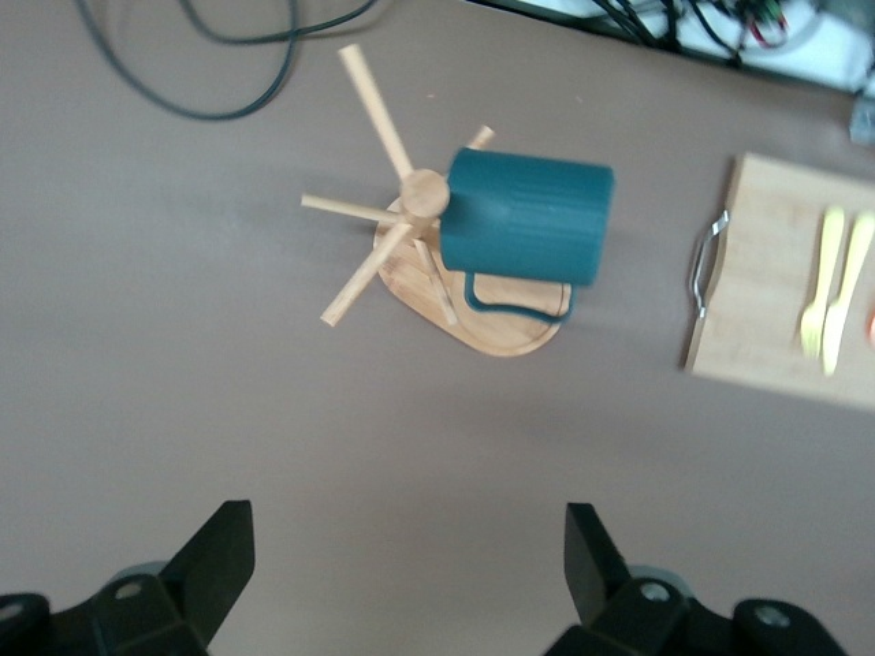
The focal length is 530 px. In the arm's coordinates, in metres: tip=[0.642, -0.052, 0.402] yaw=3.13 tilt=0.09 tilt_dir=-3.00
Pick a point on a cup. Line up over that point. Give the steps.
Cup: pixel (527, 216)
Going straight down, the gripper lands at: (399, 365)
Offset right in the picture ≈ 0.075 m
Offset up in the picture ≈ 0.119 m
Picture right, in the arm's axes = (cos(yaw), sin(yaw)) = (cos(3.13), sin(3.13)) = (-1.000, 0.012)
Picture up, in the arm's axes = (-sin(yaw), cos(yaw)) = (-0.012, -1.000)
Move = offset right × picture right + offset up × picture up = 0.075 × (-1.000, 0.012) + 0.119 × (-0.012, -1.000) = (-0.076, -0.118) m
Goal = tip + move = (0.642, -0.052) + (-0.076, -0.118) = (0.566, -0.170) m
Distance to move = √((-0.076)² + (-0.118)²) = 0.140 m
Lined up before moving (within 0.02 m)? 0.140 ≥ 0.02, so no
